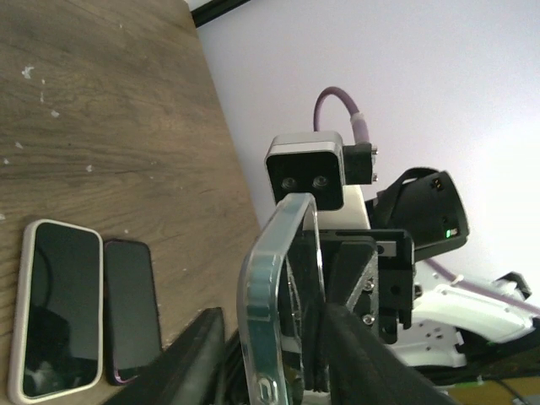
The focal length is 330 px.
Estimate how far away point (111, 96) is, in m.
0.45
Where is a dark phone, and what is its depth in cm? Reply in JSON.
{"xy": [131, 308], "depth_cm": 36.6}
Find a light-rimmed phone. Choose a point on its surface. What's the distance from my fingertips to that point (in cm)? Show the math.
Where the fingertips would meet: at (275, 325), depth ≈ 9.5 cm
Light-rimmed phone: at (57, 308), depth ≈ 29.0 cm
Forward = object depth − fingertip depth = 29.0 − 9.5 = 19.5 cm
Right of the fingertips ≈ -19.2 cm
Down from the fingertips ≈ 5.7 cm
Straight-line distance = √(forward² + right² + down²) = √(19.5² + (-19.2)² + 5.7²) = 28.0 cm
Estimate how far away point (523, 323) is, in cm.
37.1
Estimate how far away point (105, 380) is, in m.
0.33
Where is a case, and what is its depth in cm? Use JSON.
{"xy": [274, 287], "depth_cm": 8.4}
